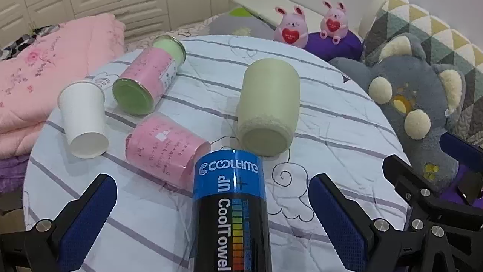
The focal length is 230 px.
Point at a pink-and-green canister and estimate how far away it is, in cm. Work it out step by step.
Position in the image: (150, 72)
Endpoints: (133, 61), (166, 89)
Apparent size = √((166 − 133)² + (89 − 61)²) = 43 px
Physical size ≈ 6.2 cm
Distance from the camera = focal length × physical size / apparent size = 230 × 6.2 / 43 = 33.2 cm
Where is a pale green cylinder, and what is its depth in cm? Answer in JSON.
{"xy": [269, 110], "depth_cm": 23.4}
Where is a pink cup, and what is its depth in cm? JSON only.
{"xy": [166, 149], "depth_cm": 21.3}
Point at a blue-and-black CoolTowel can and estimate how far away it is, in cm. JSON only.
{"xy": [232, 215], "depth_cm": 15.2}
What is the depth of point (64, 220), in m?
0.067
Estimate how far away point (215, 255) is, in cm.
13.3
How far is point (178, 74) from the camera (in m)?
0.395
